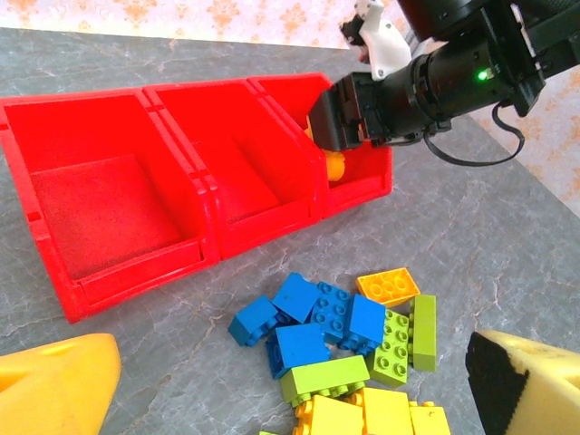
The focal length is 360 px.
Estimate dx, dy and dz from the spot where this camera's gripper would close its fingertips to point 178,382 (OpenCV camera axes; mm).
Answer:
(-81, 88, 172)

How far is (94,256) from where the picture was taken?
30.3 centimetres

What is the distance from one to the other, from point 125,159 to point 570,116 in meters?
0.739

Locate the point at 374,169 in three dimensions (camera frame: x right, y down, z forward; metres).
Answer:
(0.109, -0.061, 0.437)

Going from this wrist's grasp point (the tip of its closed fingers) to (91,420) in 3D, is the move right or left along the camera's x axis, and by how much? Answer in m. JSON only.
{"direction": "left", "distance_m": 0.047}

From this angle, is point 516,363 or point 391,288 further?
point 391,288

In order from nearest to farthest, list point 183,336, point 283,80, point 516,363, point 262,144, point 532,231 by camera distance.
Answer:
point 516,363 → point 183,336 → point 262,144 → point 283,80 → point 532,231

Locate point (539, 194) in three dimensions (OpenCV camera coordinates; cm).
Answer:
(44.8, -4.2, 62.2)

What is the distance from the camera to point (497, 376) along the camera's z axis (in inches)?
3.14

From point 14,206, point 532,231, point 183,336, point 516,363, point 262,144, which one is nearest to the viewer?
point 516,363

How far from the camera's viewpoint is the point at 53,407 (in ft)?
0.235

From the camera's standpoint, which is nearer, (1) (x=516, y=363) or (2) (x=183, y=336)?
(1) (x=516, y=363)

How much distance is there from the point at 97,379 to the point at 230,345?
0.219 meters

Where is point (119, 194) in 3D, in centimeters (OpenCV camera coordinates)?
(-16.3, -2.4, 34.7)

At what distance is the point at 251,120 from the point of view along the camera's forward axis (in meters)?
0.402

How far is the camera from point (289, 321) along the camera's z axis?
0.304 meters

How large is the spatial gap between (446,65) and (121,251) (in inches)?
11.95

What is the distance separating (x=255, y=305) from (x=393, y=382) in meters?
0.140

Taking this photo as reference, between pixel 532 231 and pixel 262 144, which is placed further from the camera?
pixel 532 231

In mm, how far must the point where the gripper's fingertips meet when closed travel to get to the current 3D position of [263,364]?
218

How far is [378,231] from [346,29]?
22.5 cm

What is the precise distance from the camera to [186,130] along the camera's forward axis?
0.403 metres

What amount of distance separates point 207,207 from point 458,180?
0.439 meters

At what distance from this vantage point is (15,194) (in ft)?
1.042

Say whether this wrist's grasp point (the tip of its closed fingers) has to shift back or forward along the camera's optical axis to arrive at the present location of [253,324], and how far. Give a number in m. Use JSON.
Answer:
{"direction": "forward", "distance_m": 0.186}

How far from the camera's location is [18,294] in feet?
0.880

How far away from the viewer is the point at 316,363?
0.903ft
